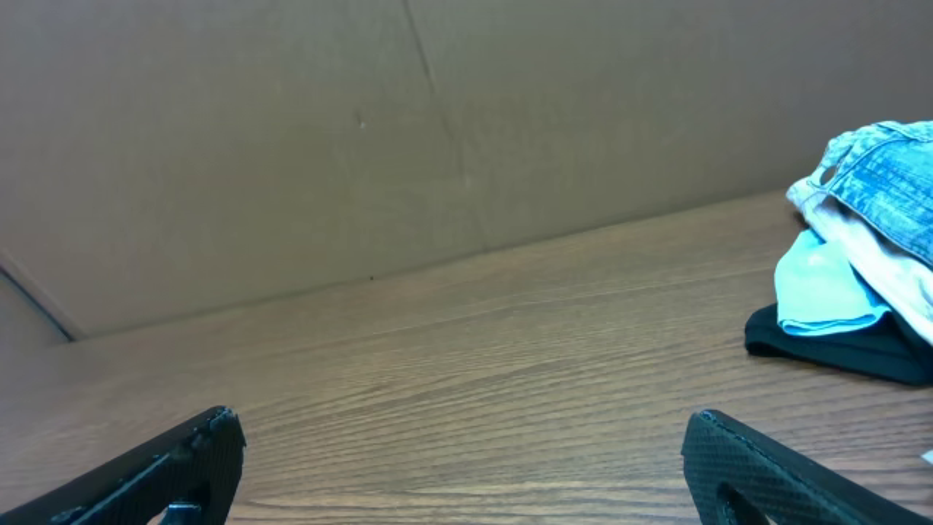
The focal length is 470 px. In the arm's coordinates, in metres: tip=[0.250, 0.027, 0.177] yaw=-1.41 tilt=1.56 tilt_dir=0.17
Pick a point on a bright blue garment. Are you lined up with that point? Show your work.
Bright blue garment: pixel (827, 301)
Spot straight below the gripper: below the picture
Offset right in the picture ~ 0.209 m
Offset up in the picture ~ 0.209 m
Picture right, in the arm's axes = (cos(yaw), sin(yaw)) = (cos(-1.41), sin(-1.41)) = (0.160, -0.987)
Picture up, in the arm's axes = (-sin(yaw), cos(yaw)) = (0.987, 0.160)
Move = offset right * picture right + offset up * picture up = 0.209 * (0.160, -0.987) + 0.209 * (0.987, 0.160) = (0.240, -0.173) m
Target = tip + move = (0.250, 0.027) + (0.240, -0.173) = (0.490, -0.146) m
Distance to move = sqrt(0.240**2 + (-0.173)**2) = 0.296 m
Lined up (within 0.02 m)? 0.296 >= 0.02, so no
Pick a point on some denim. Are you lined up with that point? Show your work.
Denim: pixel (879, 155)
Spot straight below the gripper: below the picture
Offset right in the picture ~ 0.294 m
Offset up in the picture ~ 0.285 m
Picture right, in the arm's axes = (cos(yaw), sin(yaw)) = (cos(-1.41), sin(-1.41)) = (0.160, -0.987)
Picture up, in the arm's axes = (-sin(yaw), cos(yaw)) = (0.987, 0.160)
Move = offset right * picture right + offset up * picture up = 0.294 * (0.160, -0.987) + 0.285 * (0.987, 0.160) = (0.328, -0.245) m
Target = tip + move = (0.250, 0.027) + (0.328, -0.245) = (0.578, -0.218) m
Distance to move = sqrt(0.328**2 + (-0.245)**2) = 0.409 m
Lined up (within 0.02 m)? 0.409 >= 0.02, so no
